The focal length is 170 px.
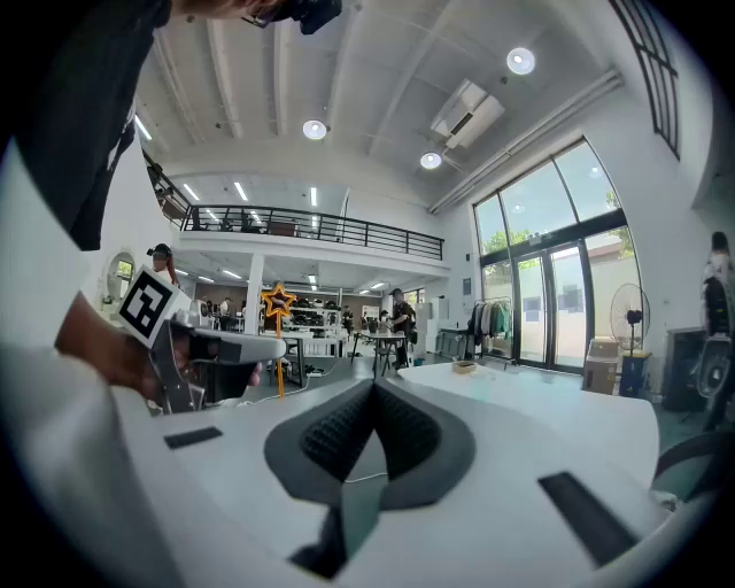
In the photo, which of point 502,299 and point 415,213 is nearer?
point 502,299

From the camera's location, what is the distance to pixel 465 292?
4.625 metres

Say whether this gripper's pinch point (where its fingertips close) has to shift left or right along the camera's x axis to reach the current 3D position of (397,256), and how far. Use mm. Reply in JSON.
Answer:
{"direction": "right", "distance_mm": 696}

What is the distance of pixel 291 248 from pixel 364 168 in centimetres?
370.7

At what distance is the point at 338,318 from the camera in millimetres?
4226

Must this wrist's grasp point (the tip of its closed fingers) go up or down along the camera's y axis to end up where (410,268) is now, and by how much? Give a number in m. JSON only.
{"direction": "up", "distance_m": 0.711}

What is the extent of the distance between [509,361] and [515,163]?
4796 millimetres

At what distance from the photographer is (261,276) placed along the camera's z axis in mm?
3817

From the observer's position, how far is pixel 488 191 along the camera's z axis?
4.026m

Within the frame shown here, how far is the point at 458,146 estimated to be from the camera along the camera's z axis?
380.6cm

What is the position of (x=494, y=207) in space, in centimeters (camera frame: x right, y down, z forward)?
(348.7, -241.2, 409.2)

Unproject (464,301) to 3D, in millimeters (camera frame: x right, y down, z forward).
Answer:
(2635, 290, 4637)

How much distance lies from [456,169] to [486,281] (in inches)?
151.20

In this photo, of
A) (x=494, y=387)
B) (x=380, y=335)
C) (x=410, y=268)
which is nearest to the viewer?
(x=494, y=387)

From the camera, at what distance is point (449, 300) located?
5223 millimetres

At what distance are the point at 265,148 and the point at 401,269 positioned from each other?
589.5cm

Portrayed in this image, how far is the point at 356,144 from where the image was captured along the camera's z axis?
4.620m

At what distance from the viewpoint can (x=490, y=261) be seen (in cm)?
414.5

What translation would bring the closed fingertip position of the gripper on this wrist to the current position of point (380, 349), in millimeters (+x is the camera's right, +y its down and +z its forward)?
(149, 971, 2844)

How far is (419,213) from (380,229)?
1792 mm

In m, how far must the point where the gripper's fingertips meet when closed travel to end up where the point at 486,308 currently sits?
4.420

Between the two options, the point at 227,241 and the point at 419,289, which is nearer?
the point at 227,241

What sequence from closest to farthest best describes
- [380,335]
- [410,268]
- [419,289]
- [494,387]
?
[494,387] → [380,335] → [410,268] → [419,289]

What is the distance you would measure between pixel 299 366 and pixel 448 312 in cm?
453.0

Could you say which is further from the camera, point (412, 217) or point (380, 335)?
point (412, 217)

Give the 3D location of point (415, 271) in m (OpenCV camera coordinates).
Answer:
(1.219, -0.567, 4.870)

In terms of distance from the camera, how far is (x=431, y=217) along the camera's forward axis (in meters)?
5.871
